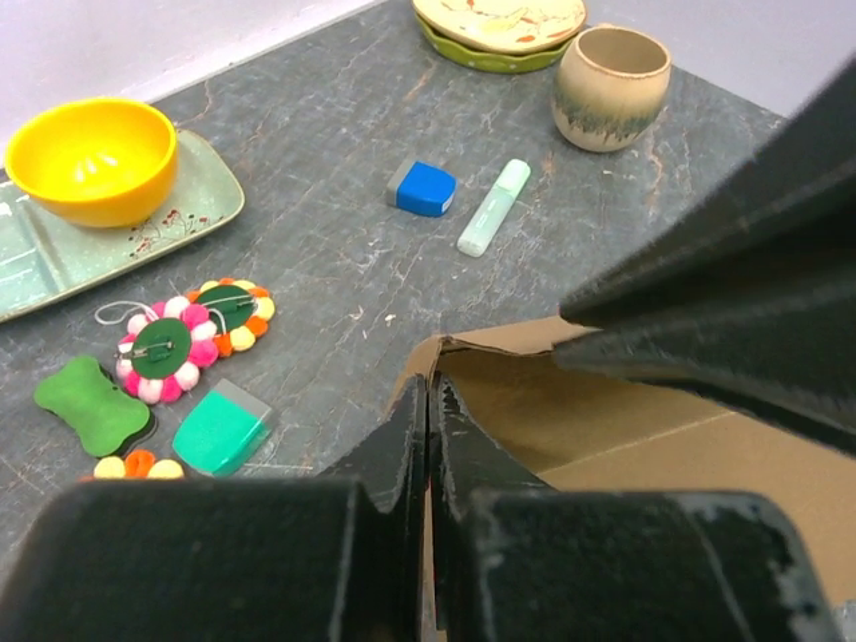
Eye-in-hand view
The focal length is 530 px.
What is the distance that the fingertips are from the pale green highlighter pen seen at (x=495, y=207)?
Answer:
approx. 31.9 cm
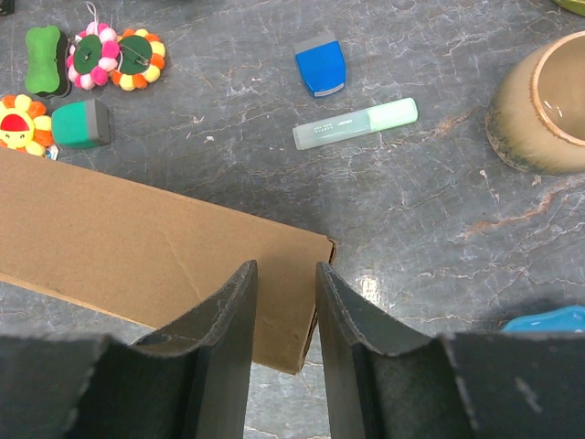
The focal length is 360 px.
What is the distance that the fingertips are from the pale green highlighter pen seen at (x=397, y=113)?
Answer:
approx. 23.7 cm
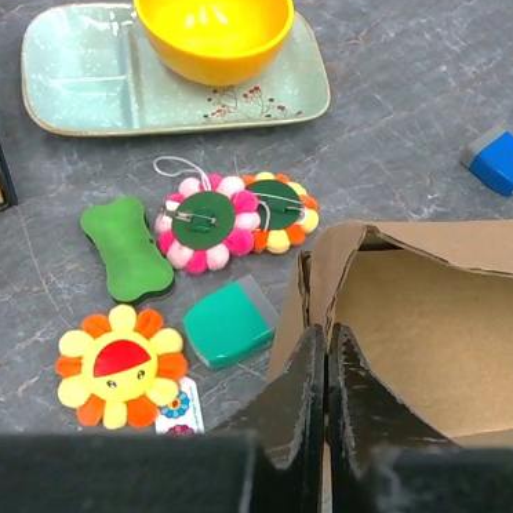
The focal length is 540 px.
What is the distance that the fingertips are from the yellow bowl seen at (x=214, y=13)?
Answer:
approx. 35.6 cm
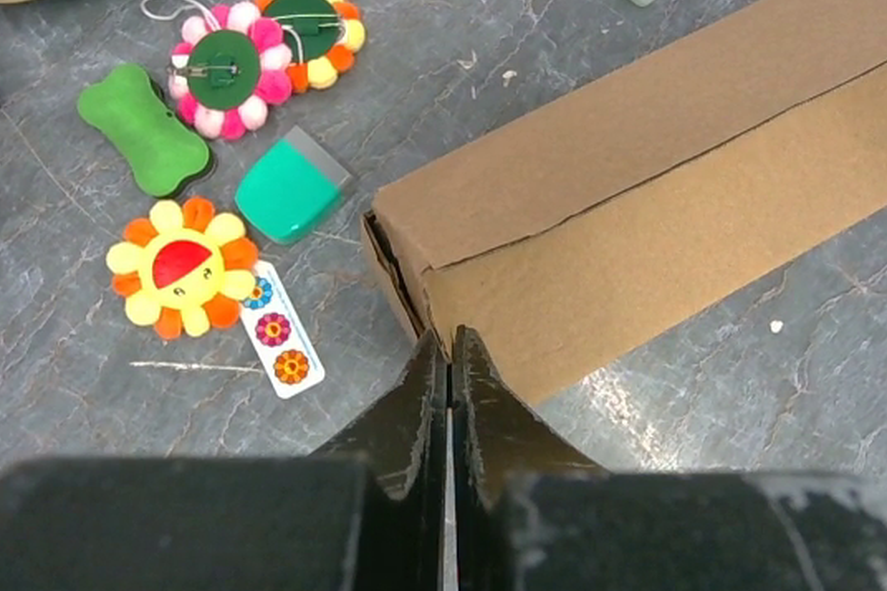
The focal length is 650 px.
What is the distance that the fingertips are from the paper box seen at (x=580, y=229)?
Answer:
approx. 4.6 cm
